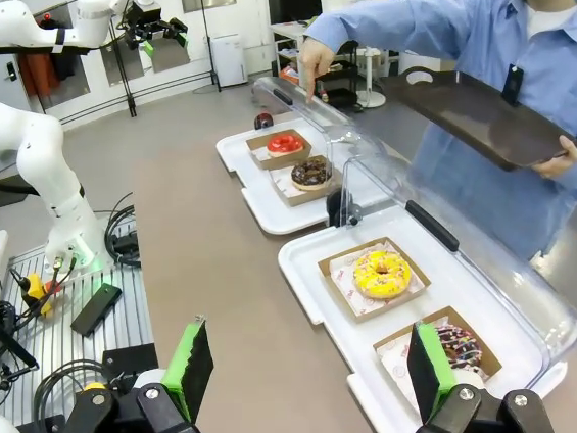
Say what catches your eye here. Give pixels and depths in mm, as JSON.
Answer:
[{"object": "yellow donut", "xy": [382, 274], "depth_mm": 577}]

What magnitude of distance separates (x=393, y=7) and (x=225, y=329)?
2.132 feet

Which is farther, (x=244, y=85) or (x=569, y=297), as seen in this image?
(x=244, y=85)

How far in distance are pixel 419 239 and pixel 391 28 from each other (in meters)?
0.40

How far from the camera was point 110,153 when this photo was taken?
3208 millimetres

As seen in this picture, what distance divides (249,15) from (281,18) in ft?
2.15

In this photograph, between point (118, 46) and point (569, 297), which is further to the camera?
point (118, 46)

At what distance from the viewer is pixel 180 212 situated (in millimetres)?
811

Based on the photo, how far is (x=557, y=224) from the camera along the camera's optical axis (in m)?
0.58

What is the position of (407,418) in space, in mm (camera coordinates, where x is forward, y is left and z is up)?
(409, -154, -258)

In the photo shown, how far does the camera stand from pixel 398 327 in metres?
0.53

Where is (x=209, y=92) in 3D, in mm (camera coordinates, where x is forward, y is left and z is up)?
(4173, 932, 1478)

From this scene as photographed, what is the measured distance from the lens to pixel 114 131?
3.64 metres

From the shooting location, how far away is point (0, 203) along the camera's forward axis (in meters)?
2.78

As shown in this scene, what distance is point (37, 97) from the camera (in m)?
3.44

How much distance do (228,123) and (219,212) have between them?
278.0 centimetres

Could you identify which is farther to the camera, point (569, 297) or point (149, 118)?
point (149, 118)

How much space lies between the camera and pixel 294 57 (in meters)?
3.43
